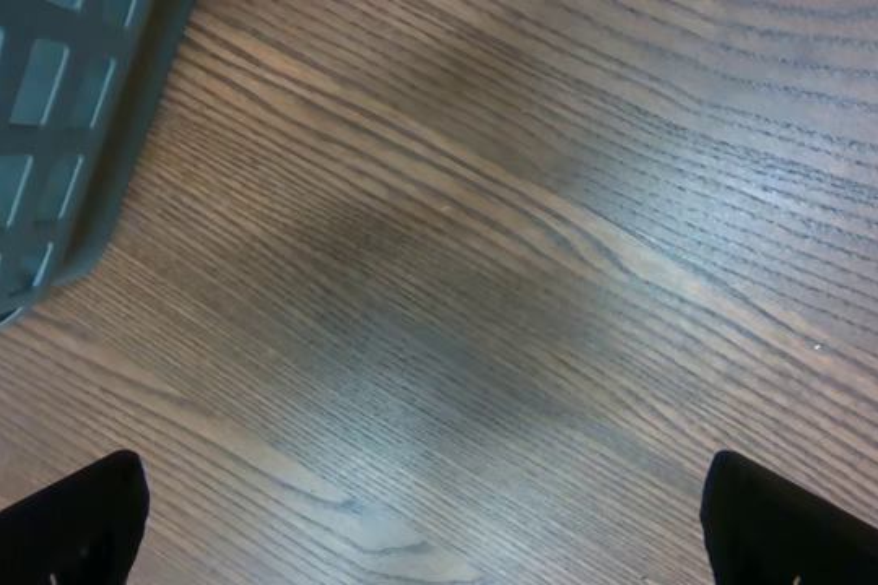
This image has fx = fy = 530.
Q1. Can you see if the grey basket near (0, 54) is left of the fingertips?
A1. yes

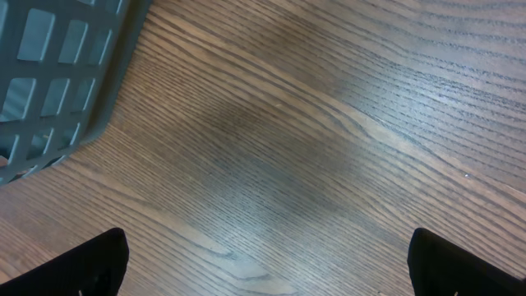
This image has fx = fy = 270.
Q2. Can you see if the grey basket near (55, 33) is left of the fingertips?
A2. yes

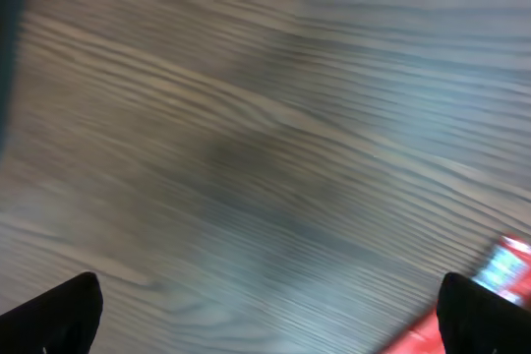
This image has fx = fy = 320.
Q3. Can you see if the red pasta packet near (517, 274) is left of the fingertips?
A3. no

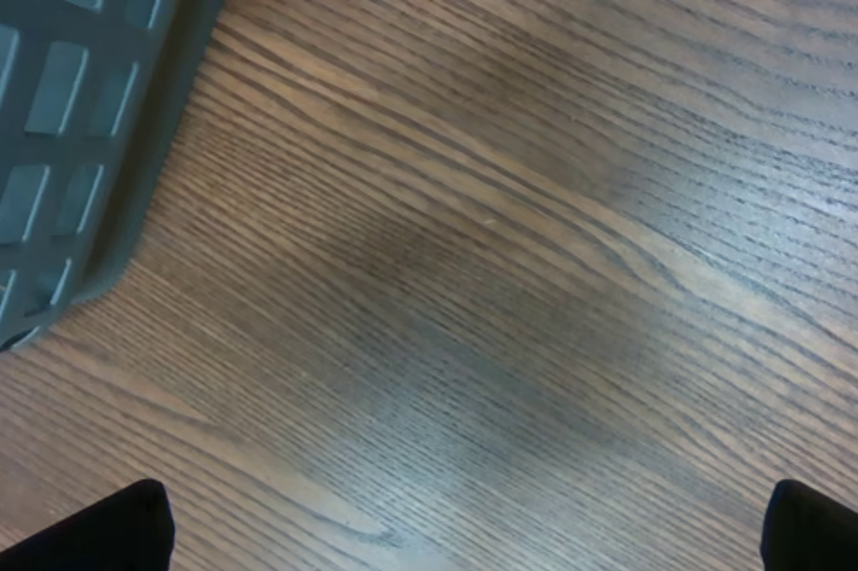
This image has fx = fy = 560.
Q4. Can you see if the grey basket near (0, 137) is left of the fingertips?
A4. yes

